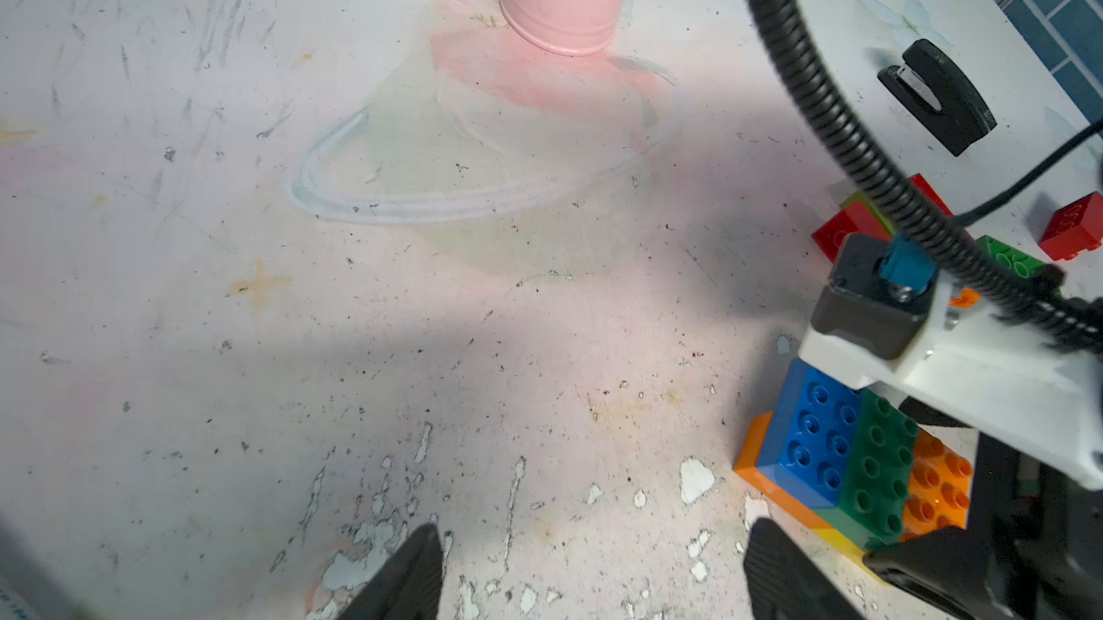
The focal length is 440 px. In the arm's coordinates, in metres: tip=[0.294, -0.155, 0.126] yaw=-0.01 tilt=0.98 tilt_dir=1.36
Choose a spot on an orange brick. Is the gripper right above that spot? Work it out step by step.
Orange brick: pixel (936, 485)
Going straight down, the gripper lands at: (520, 523)
Gap right in the image ≈ 0.187 m
Gap up in the image ≈ 0.013 m
Image right, in the arm's axes = (cos(yaw), sin(yaw)) = (cos(-0.01), sin(-0.01)) = (1.000, -0.010)
Image up, in the arm's axes = (-sin(yaw), cos(yaw)) = (0.010, 1.000)
Move = gap right · image right + gap up · image up = 0.187 · (1.000, -0.010) + 0.013 · (0.010, 1.000) = (0.187, 0.011) m
Target = tip + move = (0.294, -0.155) + (0.187, 0.011) = (0.481, -0.144) m
Length of the move = √(0.187² + 0.011²) = 0.187 m
Lined up (within 0.02 m)? 0.187 ≥ 0.02, so no
